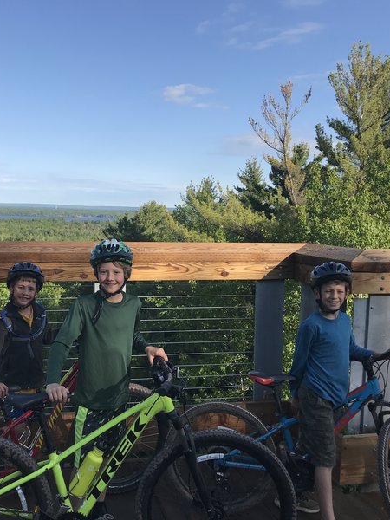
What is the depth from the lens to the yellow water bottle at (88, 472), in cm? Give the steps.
Edge pixels: (100, 450), (74, 496)
Physical size across the line of sight ≈ 27.1 cm
Size in the image = √((100 − 74)² + (496 − 450)²) = 53 px
Focal length ≈ 500 px
Depth = focal length × physical size ÷ size in the image = 500 × 27.1 ÷ 53 = 255.7 cm
